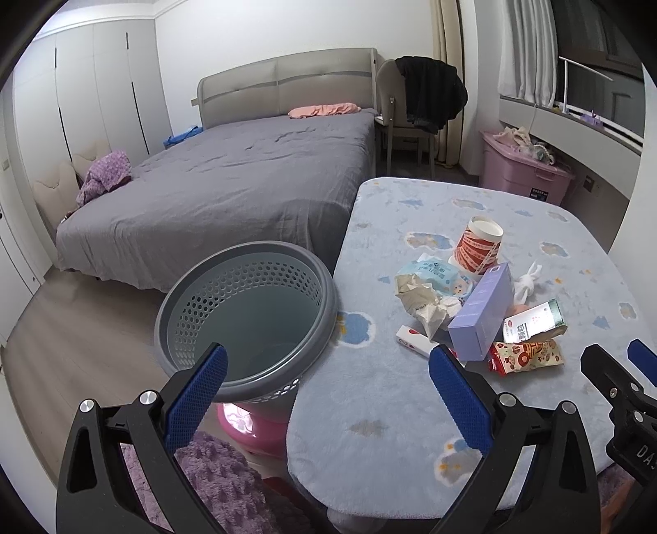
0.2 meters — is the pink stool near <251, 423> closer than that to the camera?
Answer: no
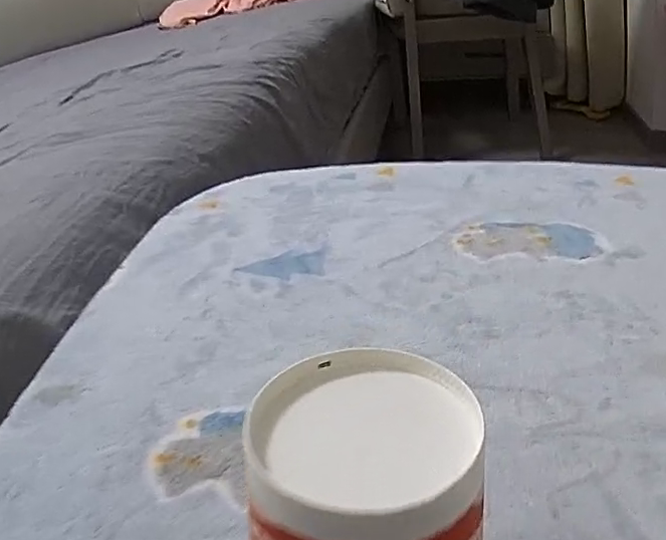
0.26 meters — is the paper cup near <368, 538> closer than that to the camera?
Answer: yes
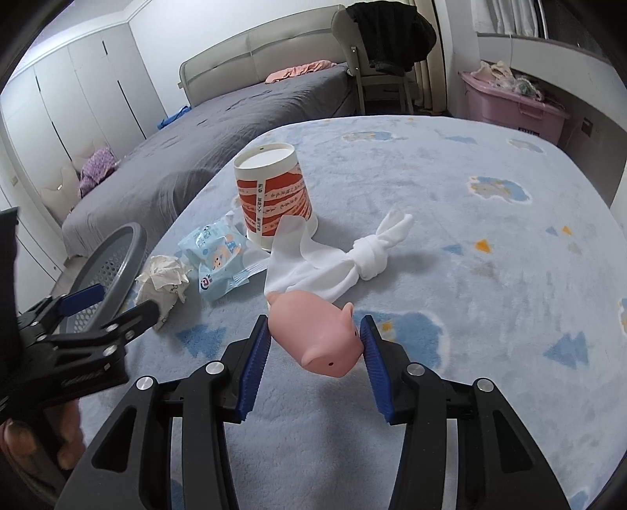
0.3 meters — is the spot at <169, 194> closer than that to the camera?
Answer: no
